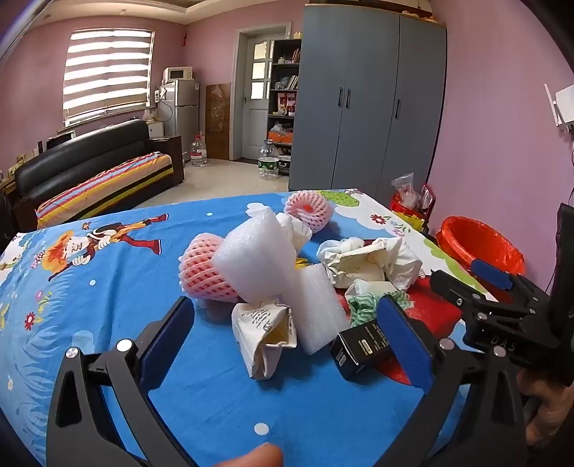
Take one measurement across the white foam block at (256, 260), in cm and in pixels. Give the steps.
Physical size ≈ 7.1 cm
Edge pixels: (236, 227), (277, 295)
Apparent size = √((277 - 236)² + (295 - 227)²) = 79 px
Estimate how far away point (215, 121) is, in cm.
292.7
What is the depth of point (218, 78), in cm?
256.2
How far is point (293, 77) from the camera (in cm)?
204.1
